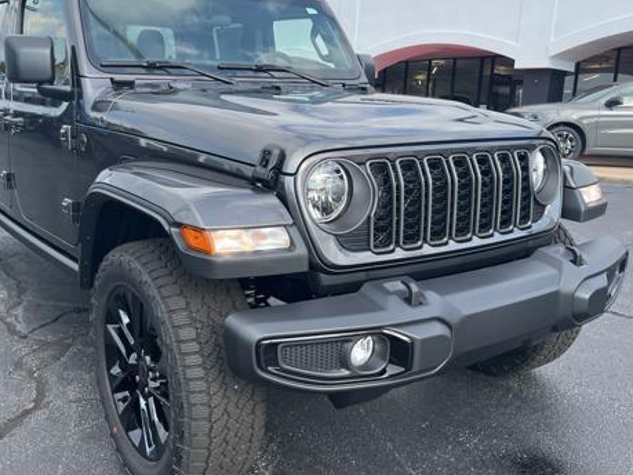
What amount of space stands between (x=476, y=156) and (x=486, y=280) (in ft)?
1.52

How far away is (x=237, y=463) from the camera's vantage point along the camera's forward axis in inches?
85.6

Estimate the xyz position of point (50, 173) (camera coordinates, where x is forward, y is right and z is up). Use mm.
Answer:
(3361, -1354, 326)

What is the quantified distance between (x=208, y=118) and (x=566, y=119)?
35.7ft

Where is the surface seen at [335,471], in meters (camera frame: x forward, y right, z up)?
(2.60, 0.07, -0.91)

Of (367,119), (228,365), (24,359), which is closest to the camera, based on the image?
(228,365)

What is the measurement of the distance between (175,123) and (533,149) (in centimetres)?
139

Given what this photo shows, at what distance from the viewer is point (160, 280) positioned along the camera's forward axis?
7.04ft

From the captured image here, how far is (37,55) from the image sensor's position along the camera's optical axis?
2.91m

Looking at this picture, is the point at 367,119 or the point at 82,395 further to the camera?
the point at 82,395

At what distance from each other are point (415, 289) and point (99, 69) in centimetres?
187

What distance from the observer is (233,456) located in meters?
2.15

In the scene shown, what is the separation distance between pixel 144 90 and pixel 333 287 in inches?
57.3

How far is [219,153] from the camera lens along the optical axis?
2.27 m

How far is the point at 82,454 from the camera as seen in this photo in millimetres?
2654

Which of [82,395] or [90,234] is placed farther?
[82,395]

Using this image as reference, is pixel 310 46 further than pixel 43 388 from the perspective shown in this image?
Yes

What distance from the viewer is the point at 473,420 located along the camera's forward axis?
3.02 meters

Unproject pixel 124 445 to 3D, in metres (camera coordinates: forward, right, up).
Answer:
(2.49, -0.72, -0.78)

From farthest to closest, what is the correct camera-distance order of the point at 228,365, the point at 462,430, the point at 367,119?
1. the point at 462,430
2. the point at 367,119
3. the point at 228,365

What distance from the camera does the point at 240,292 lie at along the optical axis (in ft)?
7.08

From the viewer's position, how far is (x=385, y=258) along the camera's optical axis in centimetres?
218

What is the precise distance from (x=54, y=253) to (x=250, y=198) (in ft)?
5.80
